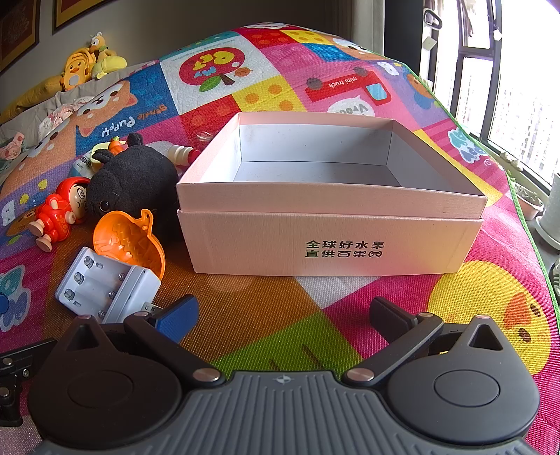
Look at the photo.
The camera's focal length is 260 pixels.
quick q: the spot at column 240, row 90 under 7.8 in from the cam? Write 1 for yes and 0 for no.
0
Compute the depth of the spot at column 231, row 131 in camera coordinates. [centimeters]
Roughly 24.2 cm
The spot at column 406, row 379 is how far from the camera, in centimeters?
Roughly 5.1 cm
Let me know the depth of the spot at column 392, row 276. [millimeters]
Roughly 172 mm
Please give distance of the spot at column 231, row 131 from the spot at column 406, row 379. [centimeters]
Roughly 24.9 cm
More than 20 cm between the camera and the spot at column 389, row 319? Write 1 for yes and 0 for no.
0
